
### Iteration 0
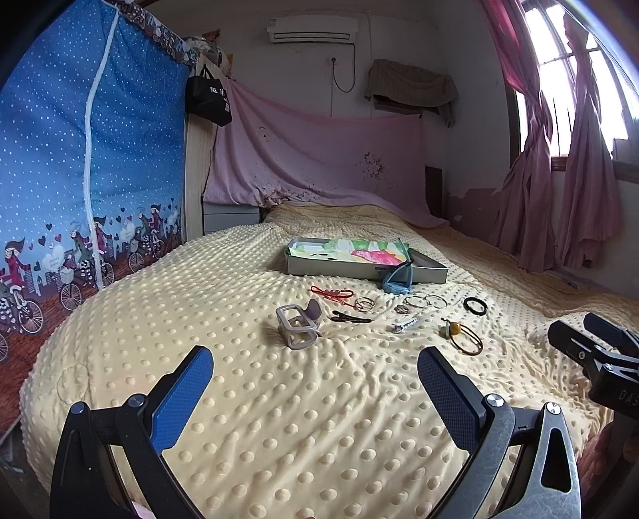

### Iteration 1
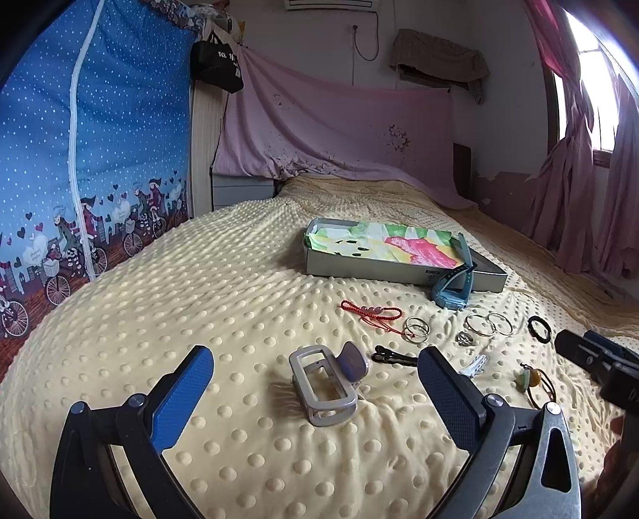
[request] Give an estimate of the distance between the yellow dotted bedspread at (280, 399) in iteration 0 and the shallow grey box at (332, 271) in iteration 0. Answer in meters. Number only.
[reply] 0.303
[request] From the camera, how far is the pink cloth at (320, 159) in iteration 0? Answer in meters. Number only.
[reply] 1.792

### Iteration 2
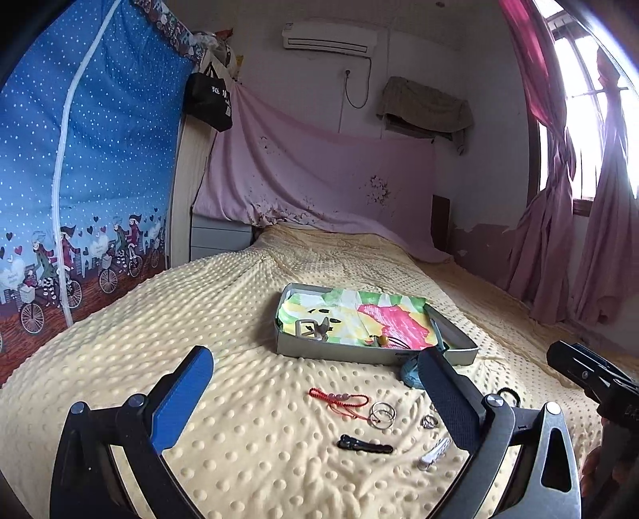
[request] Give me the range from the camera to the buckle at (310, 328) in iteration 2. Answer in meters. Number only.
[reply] 0.372

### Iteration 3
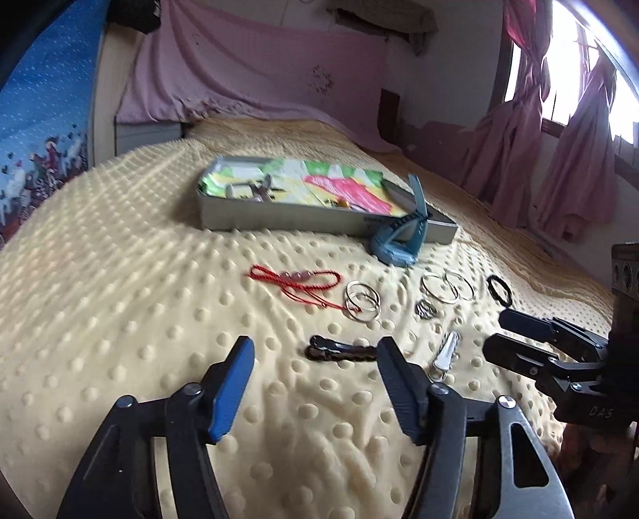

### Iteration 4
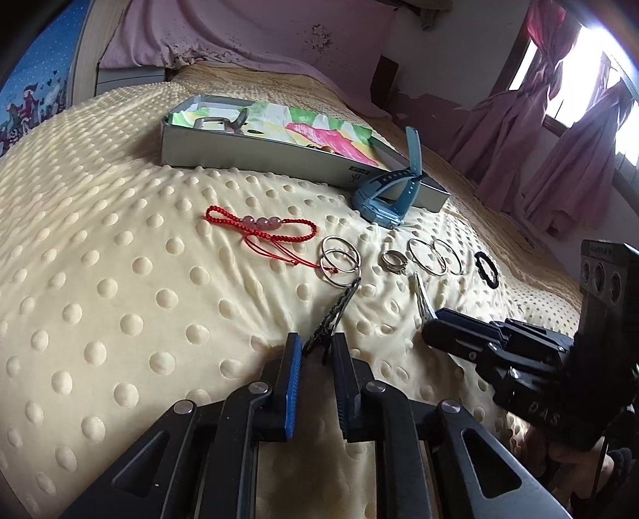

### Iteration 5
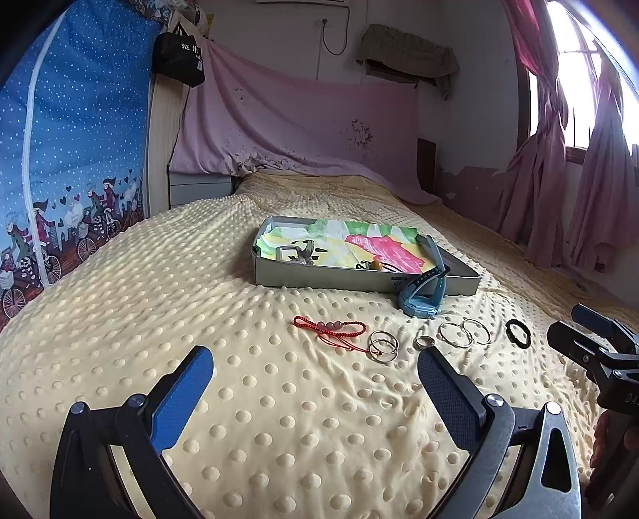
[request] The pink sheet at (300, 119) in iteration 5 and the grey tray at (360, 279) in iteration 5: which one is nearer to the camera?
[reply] grey tray
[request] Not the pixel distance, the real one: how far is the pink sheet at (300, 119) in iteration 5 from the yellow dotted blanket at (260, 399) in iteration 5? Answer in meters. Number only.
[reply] 1.780
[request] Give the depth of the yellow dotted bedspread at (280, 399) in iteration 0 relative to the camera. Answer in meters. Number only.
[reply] 0.201
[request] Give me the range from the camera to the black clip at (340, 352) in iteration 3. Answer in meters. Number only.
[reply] 0.150
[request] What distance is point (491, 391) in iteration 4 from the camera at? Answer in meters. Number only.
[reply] 0.118
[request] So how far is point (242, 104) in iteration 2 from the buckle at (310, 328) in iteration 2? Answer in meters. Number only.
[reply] 1.920
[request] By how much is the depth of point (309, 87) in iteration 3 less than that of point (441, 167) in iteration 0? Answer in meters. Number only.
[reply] 0.522
